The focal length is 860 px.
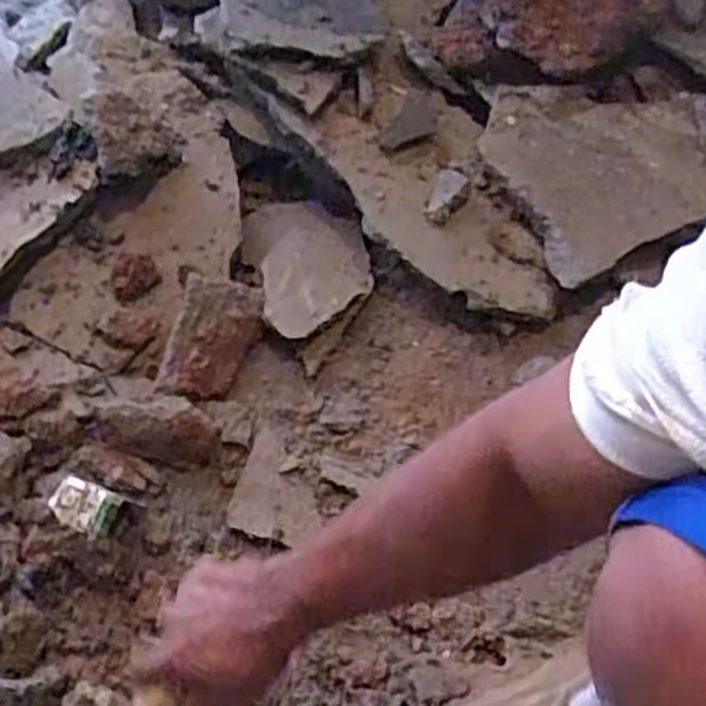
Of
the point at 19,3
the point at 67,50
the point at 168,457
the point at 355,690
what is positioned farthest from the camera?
the point at 19,3

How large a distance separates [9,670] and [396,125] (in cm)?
64.7

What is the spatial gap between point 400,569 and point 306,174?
0.578m

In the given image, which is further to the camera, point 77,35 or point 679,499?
point 77,35

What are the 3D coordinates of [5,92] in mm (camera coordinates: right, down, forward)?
(-378, -283, 901)

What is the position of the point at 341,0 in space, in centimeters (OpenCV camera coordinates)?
(-1.3, -39.3, 93.7)

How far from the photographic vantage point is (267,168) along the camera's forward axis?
98.4 cm

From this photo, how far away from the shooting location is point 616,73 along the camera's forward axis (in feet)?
3.169

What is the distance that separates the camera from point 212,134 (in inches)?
37.20

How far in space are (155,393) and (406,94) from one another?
430mm

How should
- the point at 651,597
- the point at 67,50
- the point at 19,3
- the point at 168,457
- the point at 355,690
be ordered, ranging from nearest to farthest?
the point at 651,597 < the point at 355,690 < the point at 168,457 < the point at 67,50 < the point at 19,3

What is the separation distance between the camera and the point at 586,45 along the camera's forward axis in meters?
0.948

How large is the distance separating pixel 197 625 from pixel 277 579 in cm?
8.5

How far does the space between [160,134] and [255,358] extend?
0.270 metres

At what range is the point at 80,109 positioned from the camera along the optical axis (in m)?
0.866

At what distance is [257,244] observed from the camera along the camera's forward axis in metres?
0.954

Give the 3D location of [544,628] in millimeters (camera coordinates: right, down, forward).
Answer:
(163, 235, 775)

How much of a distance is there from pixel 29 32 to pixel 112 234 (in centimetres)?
38.4

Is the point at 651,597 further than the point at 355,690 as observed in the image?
No

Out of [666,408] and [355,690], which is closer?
[666,408]

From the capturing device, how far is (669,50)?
0.991m

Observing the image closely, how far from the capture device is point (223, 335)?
0.873 m

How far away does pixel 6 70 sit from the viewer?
925 mm
